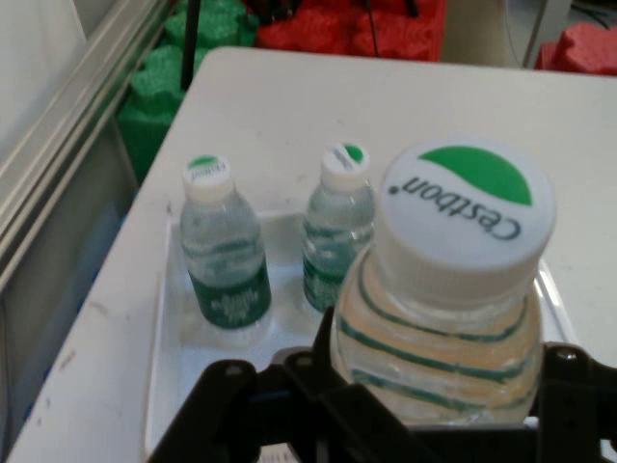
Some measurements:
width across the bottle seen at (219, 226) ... 5.6 centimeters
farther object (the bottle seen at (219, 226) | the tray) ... the tray
